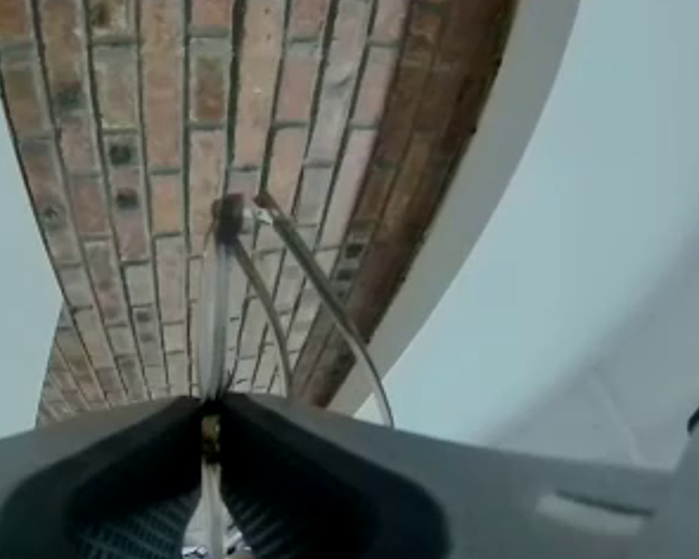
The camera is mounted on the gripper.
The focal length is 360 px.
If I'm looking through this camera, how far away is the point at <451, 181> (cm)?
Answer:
69.2cm
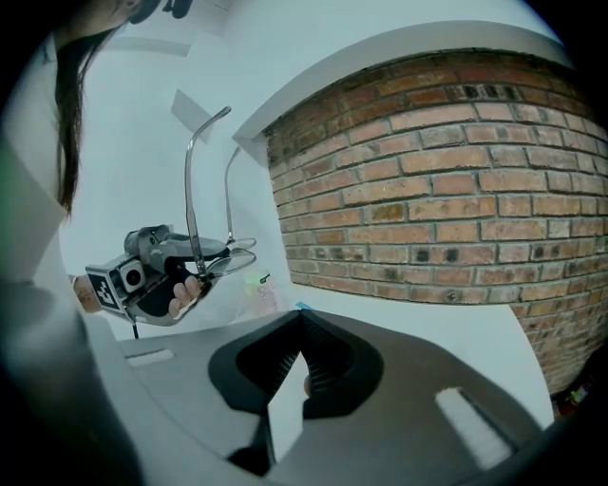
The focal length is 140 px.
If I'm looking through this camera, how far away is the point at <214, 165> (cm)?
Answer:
45.9cm
